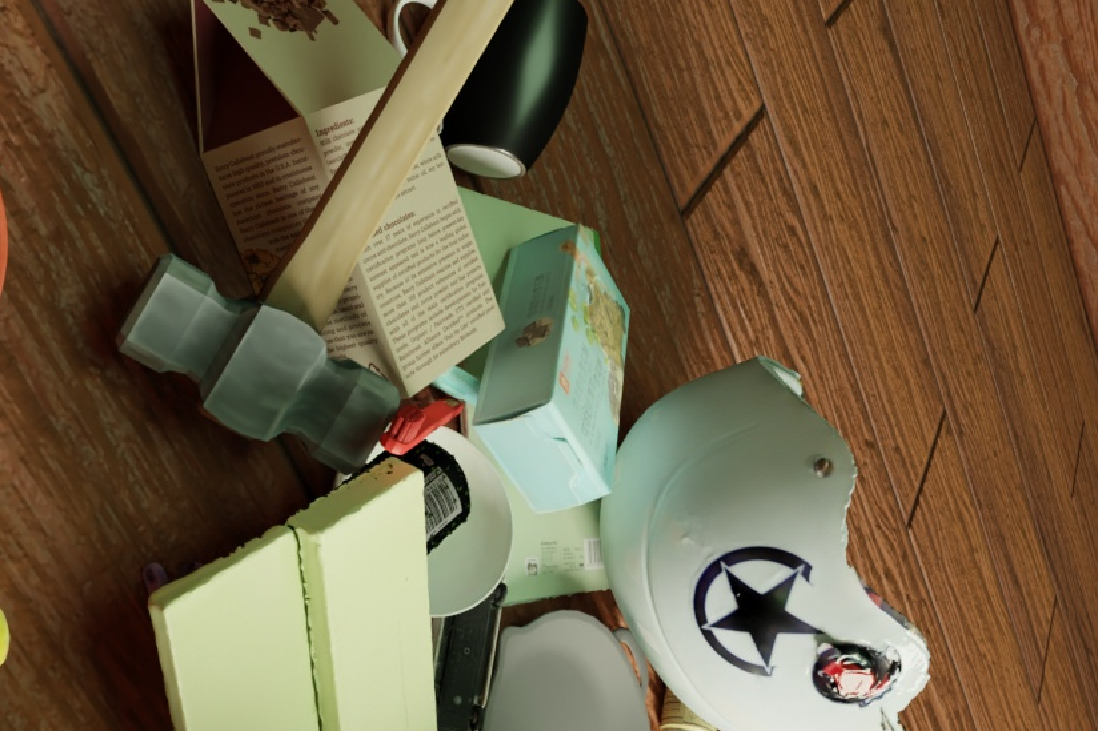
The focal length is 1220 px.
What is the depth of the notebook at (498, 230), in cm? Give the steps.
Edges: (506, 200), (546, 600)
True span parallel to the image plane: about 25.8 cm
Span in pixels = sqrt((546 - 506)^2 + (600 - 200)^2) = 402 px
Depth = focal length * true span / span in pixels = 1220 * 25.8 / 402 = 78.3 cm
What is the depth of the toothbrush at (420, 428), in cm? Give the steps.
Edges: (385, 451), (457, 400)
True span parallel to the image plane: about 4.4 cm
Span in pixels = sqrt((457 - 385)^2 + (451 - 400)^2) = 88 px
Depth = focal length * true span / span in pixels = 1220 * 4.4 / 88 = 61.0 cm
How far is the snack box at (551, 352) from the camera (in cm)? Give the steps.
Edges: (569, 225), (540, 513)
True span parallel to the image plane: about 16.8 cm
Span in pixels = sqrt((569 - 540)^2 + (513 - 225)^2) = 289 px
Depth = focal length * true span / span in pixels = 1220 * 16.8 / 289 = 70.9 cm
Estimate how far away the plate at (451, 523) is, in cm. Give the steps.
Edges: (442, 426), (479, 605)
True span parallel to the image plane: about 9.5 cm
Span in pixels = sqrt((479 - 442)^2 + (605 - 426)^2) = 183 px
Depth = focal length * true span / span in pixels = 1220 * 9.5 / 183 = 63.3 cm
